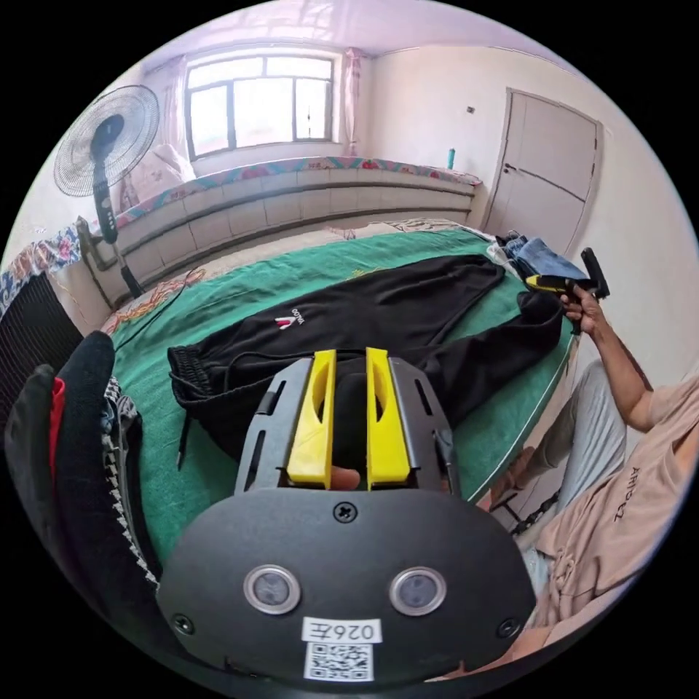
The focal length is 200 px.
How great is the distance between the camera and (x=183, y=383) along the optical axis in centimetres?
30.2

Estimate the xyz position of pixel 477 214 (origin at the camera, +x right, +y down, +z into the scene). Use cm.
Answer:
(193.7, -217.7, 234.8)

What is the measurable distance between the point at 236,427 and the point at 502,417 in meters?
0.512

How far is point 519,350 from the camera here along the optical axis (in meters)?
0.446

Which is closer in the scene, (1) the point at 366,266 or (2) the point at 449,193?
(1) the point at 366,266

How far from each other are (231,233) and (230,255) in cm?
62.3

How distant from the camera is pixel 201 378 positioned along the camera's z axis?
0.357 meters

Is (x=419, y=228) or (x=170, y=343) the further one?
(x=419, y=228)

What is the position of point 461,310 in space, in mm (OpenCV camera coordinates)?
(327, -136, 551)

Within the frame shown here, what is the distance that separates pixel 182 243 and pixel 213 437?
1.517m

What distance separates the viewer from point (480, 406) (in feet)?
1.212

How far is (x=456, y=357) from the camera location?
384mm

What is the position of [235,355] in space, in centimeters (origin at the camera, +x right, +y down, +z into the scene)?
(-26.4, -0.1, 42.3)

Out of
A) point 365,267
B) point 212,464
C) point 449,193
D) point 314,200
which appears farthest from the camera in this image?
point 449,193

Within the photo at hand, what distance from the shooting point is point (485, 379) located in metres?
0.388

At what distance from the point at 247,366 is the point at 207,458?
0.195 meters

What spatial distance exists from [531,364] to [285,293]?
2.490 ft

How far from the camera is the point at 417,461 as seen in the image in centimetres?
6.5

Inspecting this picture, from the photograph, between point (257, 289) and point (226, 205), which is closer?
point (257, 289)

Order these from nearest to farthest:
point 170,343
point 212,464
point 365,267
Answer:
point 212,464, point 170,343, point 365,267

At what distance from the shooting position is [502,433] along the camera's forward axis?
0.329m

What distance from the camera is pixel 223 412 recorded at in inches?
11.31

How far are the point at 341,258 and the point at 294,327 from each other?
0.399 m
